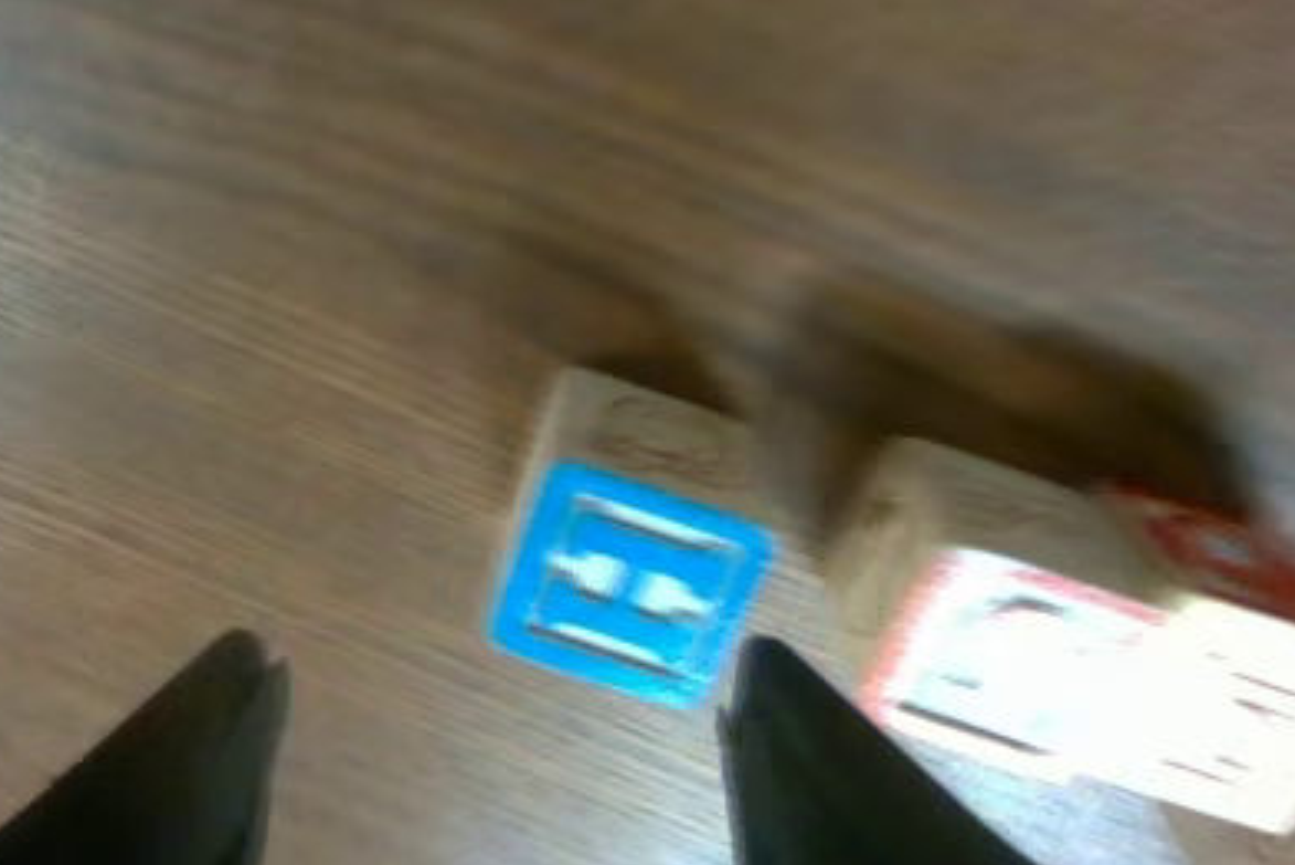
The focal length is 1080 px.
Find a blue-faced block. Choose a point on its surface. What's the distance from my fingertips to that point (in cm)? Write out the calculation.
Where the fingertips would meet: pixel (495, 690), depth ≈ 9.5 cm
Blue-faced block: pixel (634, 575), depth ≈ 13.3 cm
Ahead = object depth − fingertip depth = 13.3 − 9.5 = 3.8 cm
Right of the fingertips ≈ 1.7 cm
Down from the fingertips ≈ 0.0 cm
Total distance = √(ahead² + right² + down²) = √(3.8² + 1.7² + 0.0²) = 4.2 cm
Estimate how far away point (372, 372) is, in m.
0.17
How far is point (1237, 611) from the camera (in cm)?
13.0
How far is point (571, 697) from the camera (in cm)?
18.2
